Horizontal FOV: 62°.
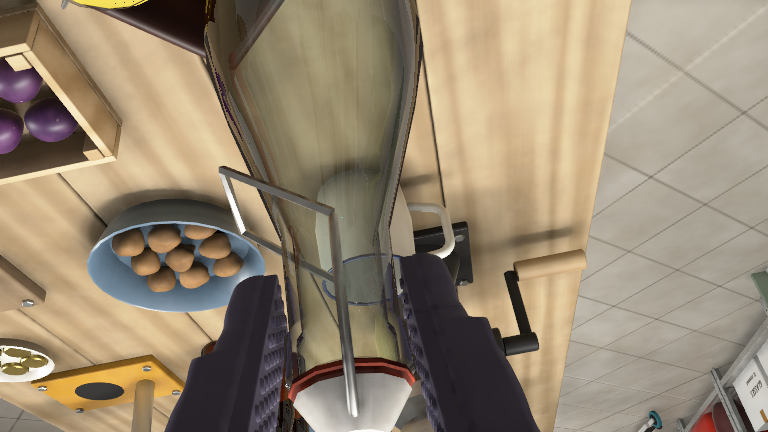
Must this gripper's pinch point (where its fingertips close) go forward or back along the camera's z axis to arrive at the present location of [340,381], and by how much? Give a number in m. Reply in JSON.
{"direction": "back", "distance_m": 0.032}

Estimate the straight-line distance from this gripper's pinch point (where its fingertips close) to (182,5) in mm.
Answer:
310

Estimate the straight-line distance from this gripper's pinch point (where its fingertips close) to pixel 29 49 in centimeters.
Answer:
40.0

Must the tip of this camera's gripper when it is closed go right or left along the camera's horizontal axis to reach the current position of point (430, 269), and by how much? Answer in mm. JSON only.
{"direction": "right", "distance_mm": 22}

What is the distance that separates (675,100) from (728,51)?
18.8 cm

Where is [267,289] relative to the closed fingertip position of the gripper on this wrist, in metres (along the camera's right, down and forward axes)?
(-0.017, -0.003, -0.012)

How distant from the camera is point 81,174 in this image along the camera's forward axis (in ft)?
2.074

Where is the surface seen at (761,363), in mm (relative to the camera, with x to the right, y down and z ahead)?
(1911, 747, 3257)

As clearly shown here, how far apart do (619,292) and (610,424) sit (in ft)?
6.692

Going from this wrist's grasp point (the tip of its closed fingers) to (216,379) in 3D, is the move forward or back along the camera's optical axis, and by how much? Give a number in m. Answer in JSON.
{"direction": "back", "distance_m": 0.049}

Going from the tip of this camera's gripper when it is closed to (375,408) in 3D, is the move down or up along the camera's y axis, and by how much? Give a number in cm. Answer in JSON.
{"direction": "down", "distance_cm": 2.0}

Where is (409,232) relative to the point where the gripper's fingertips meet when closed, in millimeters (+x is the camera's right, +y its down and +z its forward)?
(37, -3, 493)

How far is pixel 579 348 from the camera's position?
325.9 cm

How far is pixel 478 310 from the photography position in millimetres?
983

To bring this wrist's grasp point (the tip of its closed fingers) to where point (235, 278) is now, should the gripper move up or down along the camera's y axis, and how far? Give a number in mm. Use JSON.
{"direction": "down", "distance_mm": 56}

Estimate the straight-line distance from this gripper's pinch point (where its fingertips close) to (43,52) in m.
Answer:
0.412

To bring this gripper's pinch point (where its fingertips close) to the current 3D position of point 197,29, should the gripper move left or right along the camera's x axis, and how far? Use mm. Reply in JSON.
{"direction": "left", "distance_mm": 107}

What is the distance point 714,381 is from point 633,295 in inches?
54.41

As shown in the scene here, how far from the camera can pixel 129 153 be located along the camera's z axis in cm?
61.7

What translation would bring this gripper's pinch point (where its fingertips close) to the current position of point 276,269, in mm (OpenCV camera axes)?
(-126, 48, 650)
